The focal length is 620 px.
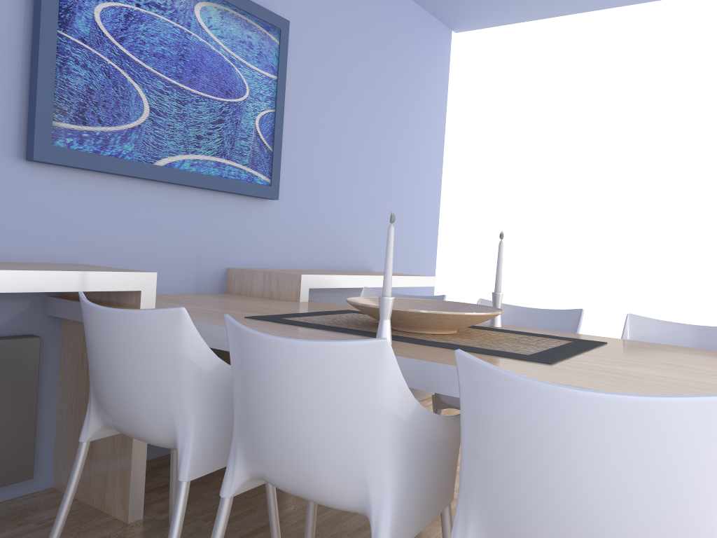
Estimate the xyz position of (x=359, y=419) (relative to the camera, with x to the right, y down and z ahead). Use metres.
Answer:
(0.00, 0.29, 1.20)

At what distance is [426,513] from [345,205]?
2.60m

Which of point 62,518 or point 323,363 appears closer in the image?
point 323,363

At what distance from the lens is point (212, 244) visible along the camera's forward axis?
2.90 metres

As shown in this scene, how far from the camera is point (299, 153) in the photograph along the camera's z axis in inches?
133

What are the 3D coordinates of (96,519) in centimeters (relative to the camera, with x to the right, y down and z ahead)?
(-88, 84, 208)

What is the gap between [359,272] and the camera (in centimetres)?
353

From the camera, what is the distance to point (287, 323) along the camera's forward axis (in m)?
1.89

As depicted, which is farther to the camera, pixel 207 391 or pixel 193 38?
pixel 193 38

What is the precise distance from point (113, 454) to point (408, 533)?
1276 mm

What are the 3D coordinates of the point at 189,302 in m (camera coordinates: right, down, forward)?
(-0.65, 0.13, 2.40)

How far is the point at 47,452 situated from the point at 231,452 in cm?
124

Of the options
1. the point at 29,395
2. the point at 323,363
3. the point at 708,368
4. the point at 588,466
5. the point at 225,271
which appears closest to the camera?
the point at 588,466

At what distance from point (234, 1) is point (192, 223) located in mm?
1025

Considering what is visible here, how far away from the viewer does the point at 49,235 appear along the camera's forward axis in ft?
7.39

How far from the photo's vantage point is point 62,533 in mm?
1972

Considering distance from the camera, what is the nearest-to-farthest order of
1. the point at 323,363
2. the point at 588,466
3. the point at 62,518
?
the point at 588,466 < the point at 323,363 < the point at 62,518

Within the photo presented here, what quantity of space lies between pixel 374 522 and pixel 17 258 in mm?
1636

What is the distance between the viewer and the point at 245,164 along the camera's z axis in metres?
2.94

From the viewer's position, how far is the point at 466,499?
1.10m

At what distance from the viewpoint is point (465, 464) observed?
1098mm

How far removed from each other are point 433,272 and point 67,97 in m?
3.08
